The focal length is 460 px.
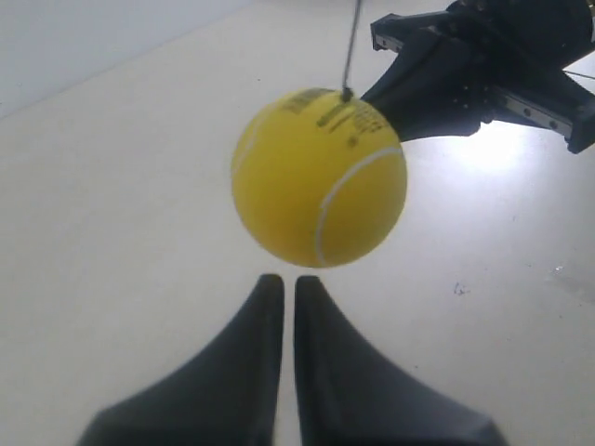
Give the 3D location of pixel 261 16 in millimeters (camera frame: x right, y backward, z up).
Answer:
(-61, -818, 331)

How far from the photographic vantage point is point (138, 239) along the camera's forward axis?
36.8 centimetres

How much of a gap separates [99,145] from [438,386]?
0.384 meters

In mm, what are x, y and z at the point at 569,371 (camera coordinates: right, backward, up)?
(172, -291, -106)

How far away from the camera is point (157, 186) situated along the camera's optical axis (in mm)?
422

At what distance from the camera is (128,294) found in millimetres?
324

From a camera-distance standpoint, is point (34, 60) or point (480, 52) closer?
point (480, 52)

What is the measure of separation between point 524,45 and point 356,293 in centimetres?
19.0

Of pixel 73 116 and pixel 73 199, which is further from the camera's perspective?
pixel 73 116

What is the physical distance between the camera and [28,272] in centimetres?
33.6

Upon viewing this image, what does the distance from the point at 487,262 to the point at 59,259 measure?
32.9 cm

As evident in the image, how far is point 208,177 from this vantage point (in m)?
0.437

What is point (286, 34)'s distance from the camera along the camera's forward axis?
752 millimetres

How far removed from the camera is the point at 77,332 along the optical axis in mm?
299

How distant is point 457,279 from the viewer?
1.140 feet

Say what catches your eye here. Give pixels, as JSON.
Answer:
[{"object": "ball", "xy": [318, 177]}]

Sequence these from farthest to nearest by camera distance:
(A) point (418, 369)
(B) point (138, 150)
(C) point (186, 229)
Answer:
(B) point (138, 150)
(C) point (186, 229)
(A) point (418, 369)

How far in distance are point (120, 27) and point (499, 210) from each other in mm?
495
